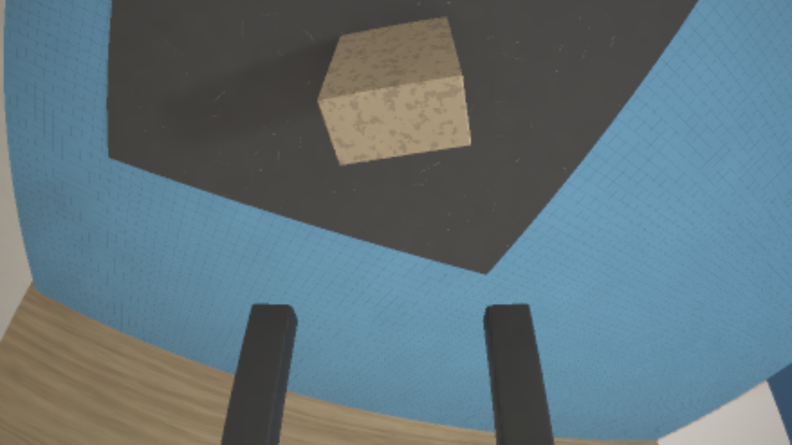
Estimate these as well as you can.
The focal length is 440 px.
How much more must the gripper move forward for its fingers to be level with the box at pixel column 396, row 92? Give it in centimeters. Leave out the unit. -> 9.4
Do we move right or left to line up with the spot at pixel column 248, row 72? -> left
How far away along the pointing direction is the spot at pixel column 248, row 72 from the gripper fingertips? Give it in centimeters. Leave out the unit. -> 17.5
